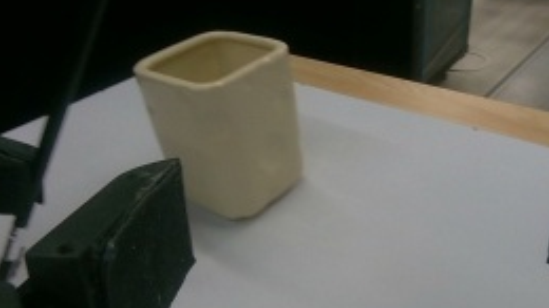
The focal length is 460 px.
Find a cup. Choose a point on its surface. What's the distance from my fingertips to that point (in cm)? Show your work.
Where the fingertips would meet: at (375, 222), depth ≈ 11.2 cm
Cup: at (210, 110), depth ≈ 27.0 cm
Ahead = object depth - fingertip depth = 27.0 - 11.2 = 15.8 cm
Right of the fingertips ≈ -8.5 cm
Down from the fingertips ≈ -5.7 cm
Distance = √(ahead² + right² + down²) = √(15.8² + (-8.5)² + (-5.7)²) = 18.8 cm
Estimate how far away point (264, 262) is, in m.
0.30
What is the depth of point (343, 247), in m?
0.31
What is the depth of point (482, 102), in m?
0.50
